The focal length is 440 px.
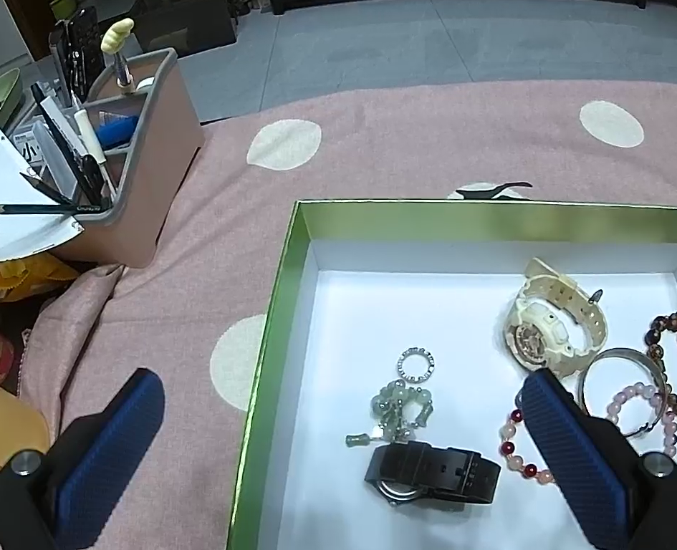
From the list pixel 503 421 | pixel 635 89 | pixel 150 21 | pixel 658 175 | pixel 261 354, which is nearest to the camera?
pixel 261 354

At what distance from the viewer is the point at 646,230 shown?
0.229 m

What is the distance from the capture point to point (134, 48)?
1588 mm

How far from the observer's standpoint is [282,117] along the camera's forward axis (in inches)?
15.96

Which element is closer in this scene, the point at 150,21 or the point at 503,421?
the point at 503,421

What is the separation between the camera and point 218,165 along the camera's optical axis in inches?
15.20

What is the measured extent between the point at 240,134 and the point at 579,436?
396 mm

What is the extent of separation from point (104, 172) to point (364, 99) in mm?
248

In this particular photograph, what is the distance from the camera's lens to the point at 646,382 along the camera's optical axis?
0.226 meters

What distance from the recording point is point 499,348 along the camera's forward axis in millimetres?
259

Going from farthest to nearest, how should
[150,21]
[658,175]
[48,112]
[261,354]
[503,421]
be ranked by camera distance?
[150,21]
[658,175]
[48,112]
[503,421]
[261,354]

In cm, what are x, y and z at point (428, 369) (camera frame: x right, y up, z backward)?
(5.3, -5.7, -25.6)

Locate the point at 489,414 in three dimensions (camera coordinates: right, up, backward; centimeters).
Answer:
(8.8, -8.2, -23.8)

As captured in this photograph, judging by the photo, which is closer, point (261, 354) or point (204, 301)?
point (261, 354)

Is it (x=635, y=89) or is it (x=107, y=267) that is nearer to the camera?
(x=107, y=267)

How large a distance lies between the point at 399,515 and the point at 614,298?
0.200 meters

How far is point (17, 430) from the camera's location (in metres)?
0.227

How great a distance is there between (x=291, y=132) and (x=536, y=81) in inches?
10.20

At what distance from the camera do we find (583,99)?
376 mm

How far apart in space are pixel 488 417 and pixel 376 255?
124mm

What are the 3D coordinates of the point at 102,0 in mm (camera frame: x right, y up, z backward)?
(-1600, 1807, -2209)

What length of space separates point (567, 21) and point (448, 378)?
1684mm

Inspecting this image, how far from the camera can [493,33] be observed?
1.289 meters
